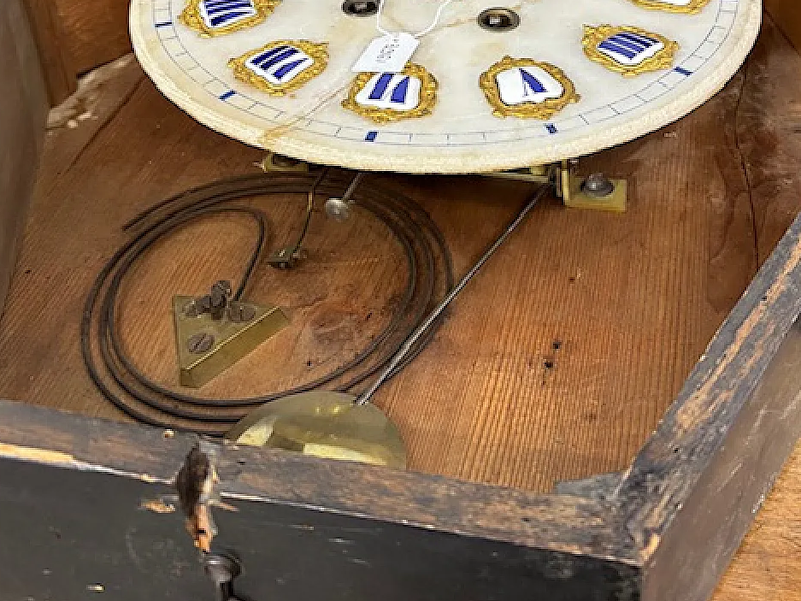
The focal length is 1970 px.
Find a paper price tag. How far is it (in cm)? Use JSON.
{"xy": [387, 53], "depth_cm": 71.2}
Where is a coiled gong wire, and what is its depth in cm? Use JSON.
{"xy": [232, 201], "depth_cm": 76.2}
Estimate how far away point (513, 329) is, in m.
0.698
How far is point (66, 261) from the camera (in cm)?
73.1
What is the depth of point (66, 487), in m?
0.561
